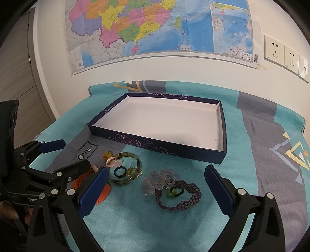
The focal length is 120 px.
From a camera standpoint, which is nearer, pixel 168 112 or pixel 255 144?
pixel 255 144

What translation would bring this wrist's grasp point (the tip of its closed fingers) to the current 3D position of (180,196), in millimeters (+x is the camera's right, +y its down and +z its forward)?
(34, 48, 16)

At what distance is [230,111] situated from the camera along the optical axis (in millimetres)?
283

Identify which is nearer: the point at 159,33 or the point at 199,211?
the point at 199,211

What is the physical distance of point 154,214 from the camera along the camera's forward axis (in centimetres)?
12.9

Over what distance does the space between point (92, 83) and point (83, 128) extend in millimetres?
389

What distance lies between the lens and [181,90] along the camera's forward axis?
37.6 centimetres

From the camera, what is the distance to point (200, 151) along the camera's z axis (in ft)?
0.557

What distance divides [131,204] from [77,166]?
3.44 inches

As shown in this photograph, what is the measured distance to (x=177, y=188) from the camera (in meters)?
0.155

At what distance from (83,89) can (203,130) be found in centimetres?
72.4

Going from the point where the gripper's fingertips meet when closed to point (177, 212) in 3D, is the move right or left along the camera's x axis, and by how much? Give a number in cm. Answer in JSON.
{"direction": "right", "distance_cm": 2.7}

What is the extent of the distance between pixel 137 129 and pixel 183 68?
26.0 centimetres

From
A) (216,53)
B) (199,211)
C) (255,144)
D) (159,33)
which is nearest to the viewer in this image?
(199,211)

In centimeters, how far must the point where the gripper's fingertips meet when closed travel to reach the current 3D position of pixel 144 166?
6.6

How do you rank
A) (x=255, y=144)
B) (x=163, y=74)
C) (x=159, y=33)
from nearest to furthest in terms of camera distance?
(x=255, y=144) < (x=159, y=33) < (x=163, y=74)

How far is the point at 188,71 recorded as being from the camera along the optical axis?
0.346 m

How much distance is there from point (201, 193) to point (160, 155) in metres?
0.094

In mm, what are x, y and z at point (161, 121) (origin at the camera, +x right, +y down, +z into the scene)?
(15, -30, 279)

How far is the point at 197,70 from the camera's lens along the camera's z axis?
13.04 inches

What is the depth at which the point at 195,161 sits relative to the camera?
186 millimetres

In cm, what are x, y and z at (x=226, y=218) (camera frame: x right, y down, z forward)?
(9.3, 10.9, 10.6)

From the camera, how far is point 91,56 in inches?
17.22

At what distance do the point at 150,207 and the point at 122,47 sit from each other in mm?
512

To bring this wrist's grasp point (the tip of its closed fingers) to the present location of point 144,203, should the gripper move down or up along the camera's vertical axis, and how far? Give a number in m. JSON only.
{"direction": "down", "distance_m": 0.058}

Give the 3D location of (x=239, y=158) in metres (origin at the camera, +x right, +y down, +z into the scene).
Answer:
(0.151, 0.044, 0.173)

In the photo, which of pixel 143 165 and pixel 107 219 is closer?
pixel 107 219
